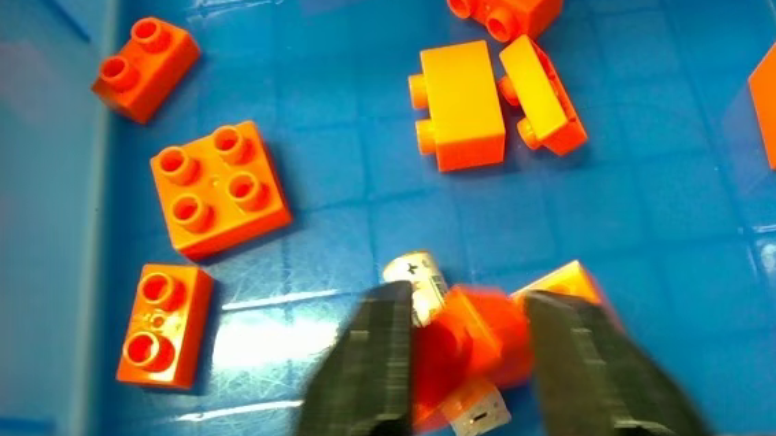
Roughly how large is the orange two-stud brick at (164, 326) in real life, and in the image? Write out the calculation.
Real span ≈ 3.1 cm
Edges: (153, 385), (177, 266)
Apparent span = √((177 − 153)² + (385 − 266)²) = 121 px
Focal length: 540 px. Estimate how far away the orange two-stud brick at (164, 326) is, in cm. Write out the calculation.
Depth = focal length × real span ÷ apparent span = 540 × 3.1 ÷ 121 = 13.8 cm
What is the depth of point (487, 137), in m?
0.145
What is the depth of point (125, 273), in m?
0.151
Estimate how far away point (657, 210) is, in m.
0.152
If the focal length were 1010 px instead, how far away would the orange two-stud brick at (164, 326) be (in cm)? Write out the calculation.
Depth = focal length × real span ÷ apparent span = 1010 × 3.1 ÷ 121 = 25.9 cm
